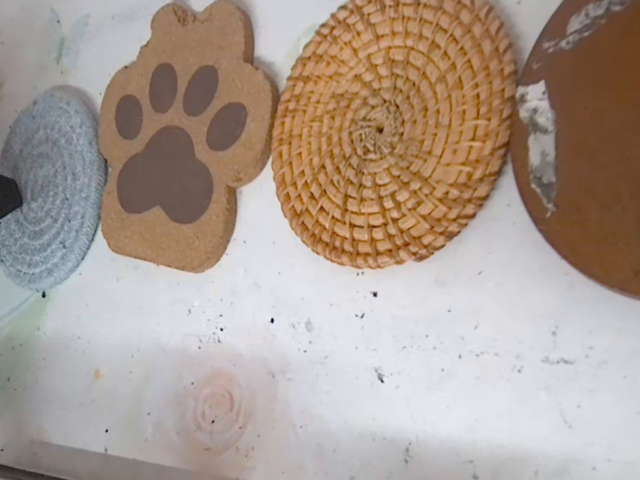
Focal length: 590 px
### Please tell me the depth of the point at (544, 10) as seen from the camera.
22 cm

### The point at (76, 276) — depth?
34 cm

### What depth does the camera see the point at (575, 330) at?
19 cm

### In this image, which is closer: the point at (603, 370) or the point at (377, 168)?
the point at (603, 370)

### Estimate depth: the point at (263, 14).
30 cm

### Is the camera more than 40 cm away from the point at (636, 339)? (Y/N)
N

